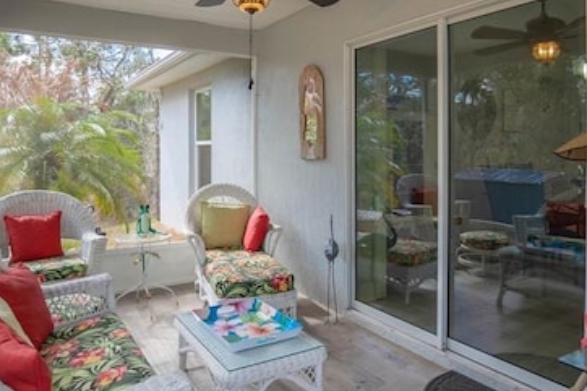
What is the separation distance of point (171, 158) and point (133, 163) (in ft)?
7.90

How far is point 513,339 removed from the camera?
2.72 metres

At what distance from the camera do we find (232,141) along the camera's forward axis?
19.5 feet

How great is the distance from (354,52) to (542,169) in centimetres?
190

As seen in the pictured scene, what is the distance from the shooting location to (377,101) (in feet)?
11.7

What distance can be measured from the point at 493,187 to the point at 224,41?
3.34 metres

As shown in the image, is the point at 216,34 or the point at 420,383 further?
the point at 216,34

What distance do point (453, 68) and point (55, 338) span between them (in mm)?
2719

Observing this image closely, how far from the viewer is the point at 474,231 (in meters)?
2.85

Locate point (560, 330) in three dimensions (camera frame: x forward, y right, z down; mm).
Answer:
(2468, 1480, 736)

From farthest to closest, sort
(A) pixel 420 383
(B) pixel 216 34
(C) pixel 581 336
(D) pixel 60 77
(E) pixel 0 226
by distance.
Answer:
(D) pixel 60 77
(B) pixel 216 34
(E) pixel 0 226
(A) pixel 420 383
(C) pixel 581 336

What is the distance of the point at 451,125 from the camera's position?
9.52 feet

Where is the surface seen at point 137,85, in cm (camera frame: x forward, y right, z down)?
(795, -267, -194)

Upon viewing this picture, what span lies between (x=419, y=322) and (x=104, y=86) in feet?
30.8

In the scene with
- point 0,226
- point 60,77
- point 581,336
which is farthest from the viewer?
point 60,77

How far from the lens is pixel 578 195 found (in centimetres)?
223

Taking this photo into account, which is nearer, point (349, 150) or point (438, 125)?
point (438, 125)

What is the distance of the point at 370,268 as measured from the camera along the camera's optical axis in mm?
3832

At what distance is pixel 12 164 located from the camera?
18.5 feet

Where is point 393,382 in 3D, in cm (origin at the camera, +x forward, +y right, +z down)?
(284, 62, 112)

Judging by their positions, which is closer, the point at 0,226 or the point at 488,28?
the point at 488,28

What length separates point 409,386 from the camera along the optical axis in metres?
2.78

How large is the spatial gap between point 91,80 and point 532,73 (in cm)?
991
